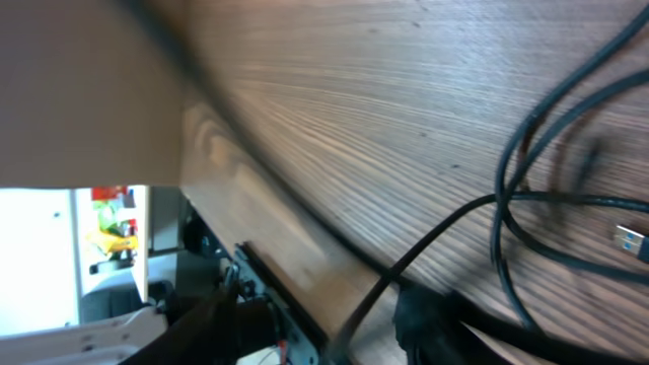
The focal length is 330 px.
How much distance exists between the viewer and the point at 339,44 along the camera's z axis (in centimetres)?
33.6

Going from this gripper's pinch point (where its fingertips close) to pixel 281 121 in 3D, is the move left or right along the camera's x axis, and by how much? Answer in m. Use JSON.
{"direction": "left", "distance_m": 0.052}

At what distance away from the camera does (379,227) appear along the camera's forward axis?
1.004ft

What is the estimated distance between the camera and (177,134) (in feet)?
2.62

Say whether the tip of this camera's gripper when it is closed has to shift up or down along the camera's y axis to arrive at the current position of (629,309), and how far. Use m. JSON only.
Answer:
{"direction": "down", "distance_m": 0.032}

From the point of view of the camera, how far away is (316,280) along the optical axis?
1.281 feet

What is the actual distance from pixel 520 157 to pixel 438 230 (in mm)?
81

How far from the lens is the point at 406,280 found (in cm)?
28.5

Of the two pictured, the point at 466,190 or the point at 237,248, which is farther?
the point at 237,248

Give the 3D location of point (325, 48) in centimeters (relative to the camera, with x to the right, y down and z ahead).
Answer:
(0.4, -14.4, 35.4)

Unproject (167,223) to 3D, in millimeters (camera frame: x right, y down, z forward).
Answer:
(-1062, 290, 2270)

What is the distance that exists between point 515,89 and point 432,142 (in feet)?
0.22

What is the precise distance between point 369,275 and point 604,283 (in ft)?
0.60

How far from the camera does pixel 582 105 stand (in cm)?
18.0

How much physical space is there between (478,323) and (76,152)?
2.631ft

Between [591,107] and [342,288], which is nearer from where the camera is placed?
[591,107]

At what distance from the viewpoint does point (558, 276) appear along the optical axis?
19.4cm

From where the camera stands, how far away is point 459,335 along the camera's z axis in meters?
0.07

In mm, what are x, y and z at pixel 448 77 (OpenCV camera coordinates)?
(95, -77, 243)

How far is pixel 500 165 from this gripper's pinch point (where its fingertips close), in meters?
0.18

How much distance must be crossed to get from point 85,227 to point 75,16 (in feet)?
6.20

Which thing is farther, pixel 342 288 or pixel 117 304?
pixel 117 304

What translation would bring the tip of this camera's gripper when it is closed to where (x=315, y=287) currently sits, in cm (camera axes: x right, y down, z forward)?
(-0.6, 9.2, 29.8)

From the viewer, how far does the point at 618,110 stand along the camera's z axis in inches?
6.65

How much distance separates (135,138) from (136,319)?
54.4 cm

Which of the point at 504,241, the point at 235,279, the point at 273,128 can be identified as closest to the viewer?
the point at 504,241

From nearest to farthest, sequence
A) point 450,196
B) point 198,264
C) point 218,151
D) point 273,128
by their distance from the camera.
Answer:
point 450,196 → point 273,128 → point 218,151 → point 198,264
